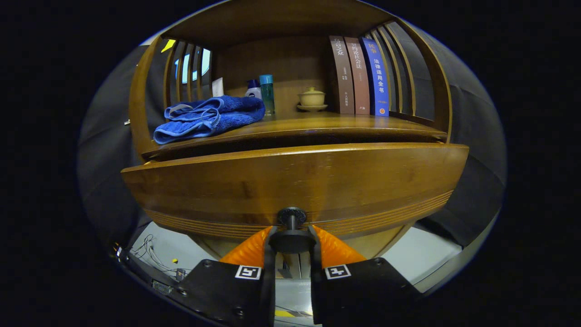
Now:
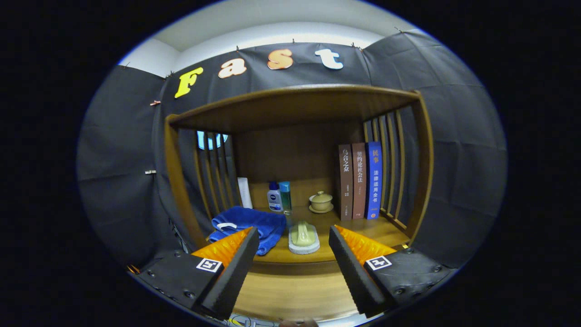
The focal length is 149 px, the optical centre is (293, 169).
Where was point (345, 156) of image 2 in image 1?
[337, 43]
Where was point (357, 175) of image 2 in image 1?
[355, 61]
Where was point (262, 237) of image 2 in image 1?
[221, 108]
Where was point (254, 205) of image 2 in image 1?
hidden
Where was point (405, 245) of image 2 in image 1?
[439, 137]
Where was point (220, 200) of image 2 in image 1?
[187, 100]
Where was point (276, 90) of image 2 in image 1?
out of view
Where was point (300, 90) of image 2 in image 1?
out of view
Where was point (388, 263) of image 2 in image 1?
on the gripper
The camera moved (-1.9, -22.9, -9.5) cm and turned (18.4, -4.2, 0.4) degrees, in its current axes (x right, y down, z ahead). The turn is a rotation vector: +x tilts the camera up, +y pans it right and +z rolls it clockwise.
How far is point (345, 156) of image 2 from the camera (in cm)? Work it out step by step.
In image 1: (337, 43)
Lens distortion: too large to triangulate
Depth ≈ 39.6 cm
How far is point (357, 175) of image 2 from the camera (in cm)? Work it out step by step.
In image 1: (355, 61)
Lens distortion: too large to triangulate
Depth ≈ 40.0 cm
